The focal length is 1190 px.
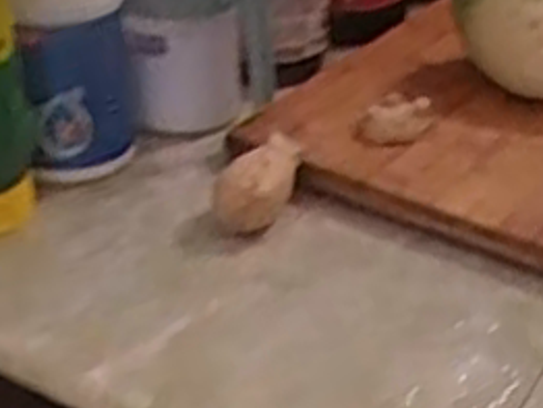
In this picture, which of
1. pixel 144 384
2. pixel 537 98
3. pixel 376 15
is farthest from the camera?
pixel 376 15

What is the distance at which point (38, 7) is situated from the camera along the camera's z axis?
0.687 meters

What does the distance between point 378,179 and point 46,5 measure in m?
0.209

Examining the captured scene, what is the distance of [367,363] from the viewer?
0.579 meters

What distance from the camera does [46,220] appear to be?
696 mm

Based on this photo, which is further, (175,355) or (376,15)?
(376,15)

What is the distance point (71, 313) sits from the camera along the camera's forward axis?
2.008 feet

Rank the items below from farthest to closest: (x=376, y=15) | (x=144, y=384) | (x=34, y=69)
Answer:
(x=376, y=15)
(x=34, y=69)
(x=144, y=384)

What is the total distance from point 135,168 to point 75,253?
0.312ft

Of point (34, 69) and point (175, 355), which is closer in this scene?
point (175, 355)

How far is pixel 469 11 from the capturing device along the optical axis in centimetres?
80.0

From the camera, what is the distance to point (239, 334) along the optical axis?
59.9 cm

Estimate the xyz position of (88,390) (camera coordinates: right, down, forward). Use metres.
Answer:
(-0.086, 0.088, 0.566)

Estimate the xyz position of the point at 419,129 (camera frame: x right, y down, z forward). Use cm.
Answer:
(9.1, -4.6, 73.3)

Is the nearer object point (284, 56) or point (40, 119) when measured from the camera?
point (40, 119)

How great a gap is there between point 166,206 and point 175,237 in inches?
1.27

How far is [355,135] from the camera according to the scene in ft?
2.409

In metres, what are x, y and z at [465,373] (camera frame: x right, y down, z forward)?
(0.095, 0.083, 0.574)

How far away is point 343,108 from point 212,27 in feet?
0.315

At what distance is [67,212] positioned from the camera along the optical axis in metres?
0.706

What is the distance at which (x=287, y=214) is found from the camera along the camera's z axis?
2.261 ft

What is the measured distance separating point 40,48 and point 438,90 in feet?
0.850

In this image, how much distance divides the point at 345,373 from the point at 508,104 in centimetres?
27.6
